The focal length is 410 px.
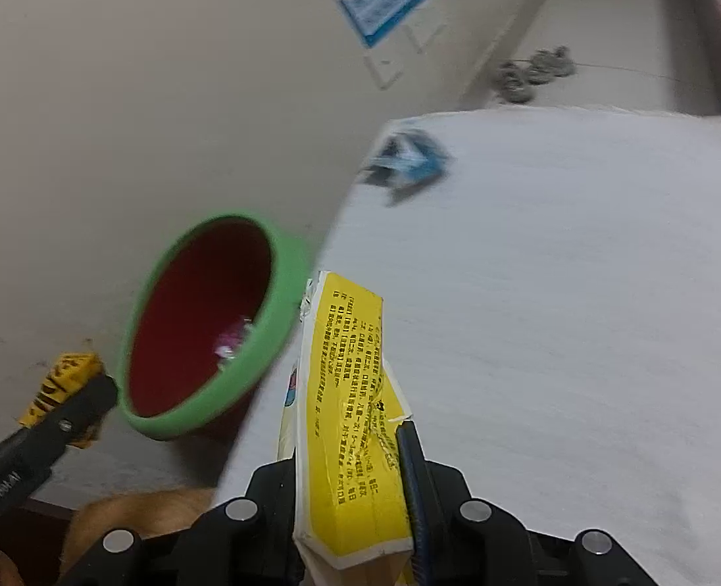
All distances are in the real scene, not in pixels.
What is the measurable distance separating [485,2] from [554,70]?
0.318 m

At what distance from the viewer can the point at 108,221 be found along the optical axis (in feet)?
1.524

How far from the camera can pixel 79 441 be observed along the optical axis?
0.151 meters

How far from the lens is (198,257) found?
17.94 inches

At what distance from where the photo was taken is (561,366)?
21.5 cm

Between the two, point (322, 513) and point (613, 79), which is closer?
point (322, 513)

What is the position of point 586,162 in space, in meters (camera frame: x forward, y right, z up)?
(0.278, 0.180, 0.109)

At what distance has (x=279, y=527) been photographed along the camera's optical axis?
0.072 metres

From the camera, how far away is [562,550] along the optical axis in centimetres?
6.4

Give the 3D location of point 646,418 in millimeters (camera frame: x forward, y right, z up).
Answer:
(175, 159, -64)

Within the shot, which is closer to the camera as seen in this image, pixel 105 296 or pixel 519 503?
pixel 519 503

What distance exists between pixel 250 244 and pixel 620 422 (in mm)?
381

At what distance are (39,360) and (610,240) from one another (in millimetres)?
642

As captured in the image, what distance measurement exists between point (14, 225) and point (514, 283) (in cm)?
54.6

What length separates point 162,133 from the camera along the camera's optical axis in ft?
1.606

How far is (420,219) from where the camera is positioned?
326 millimetres

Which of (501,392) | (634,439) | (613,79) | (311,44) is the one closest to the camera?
(634,439)

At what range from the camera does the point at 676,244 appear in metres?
0.212

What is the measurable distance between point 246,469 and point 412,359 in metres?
0.149

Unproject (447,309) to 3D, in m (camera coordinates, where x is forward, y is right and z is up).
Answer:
(0.272, 0.059, -0.011)

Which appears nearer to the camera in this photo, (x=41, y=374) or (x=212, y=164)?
(x=41, y=374)

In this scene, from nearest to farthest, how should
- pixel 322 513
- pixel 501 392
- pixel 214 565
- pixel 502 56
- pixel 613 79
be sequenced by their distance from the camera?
pixel 214 565, pixel 322 513, pixel 501 392, pixel 613 79, pixel 502 56

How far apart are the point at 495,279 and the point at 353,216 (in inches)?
5.95
